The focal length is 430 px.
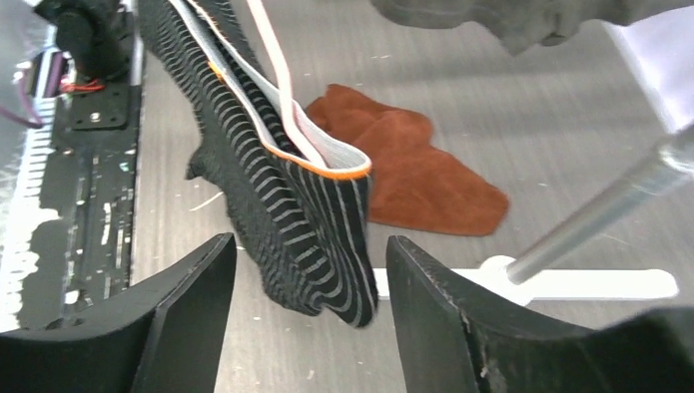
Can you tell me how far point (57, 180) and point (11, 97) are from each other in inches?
5.75

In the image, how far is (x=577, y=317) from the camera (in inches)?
18.99

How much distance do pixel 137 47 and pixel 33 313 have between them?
36.5 cm

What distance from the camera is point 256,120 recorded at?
0.162m

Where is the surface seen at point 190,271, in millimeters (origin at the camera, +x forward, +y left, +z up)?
(103, 38, -18)

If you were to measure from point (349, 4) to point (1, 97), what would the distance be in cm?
49.5

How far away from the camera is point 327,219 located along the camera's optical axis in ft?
0.458

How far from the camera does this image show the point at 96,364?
54 mm

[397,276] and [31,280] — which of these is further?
[31,280]

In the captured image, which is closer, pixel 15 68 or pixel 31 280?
pixel 31 280

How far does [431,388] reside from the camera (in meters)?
0.094

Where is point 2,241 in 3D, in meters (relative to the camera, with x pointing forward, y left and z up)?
(0.432, 0.367, -0.049)

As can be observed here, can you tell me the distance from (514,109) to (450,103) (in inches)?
3.50

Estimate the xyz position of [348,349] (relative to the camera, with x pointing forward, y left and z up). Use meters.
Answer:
(0.437, -0.001, -0.154)

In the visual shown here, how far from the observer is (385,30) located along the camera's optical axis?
25.35 inches

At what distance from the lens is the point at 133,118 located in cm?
52.2

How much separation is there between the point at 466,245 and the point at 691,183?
32.7 centimetres

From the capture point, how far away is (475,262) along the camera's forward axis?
0.496 metres

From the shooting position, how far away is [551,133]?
0.593 metres

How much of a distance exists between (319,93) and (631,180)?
385mm

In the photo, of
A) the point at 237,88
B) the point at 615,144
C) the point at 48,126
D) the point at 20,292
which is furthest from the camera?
the point at 615,144

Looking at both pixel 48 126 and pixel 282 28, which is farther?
pixel 282 28

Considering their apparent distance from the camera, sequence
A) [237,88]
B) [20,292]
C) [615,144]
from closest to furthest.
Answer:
1. [237,88]
2. [20,292]
3. [615,144]
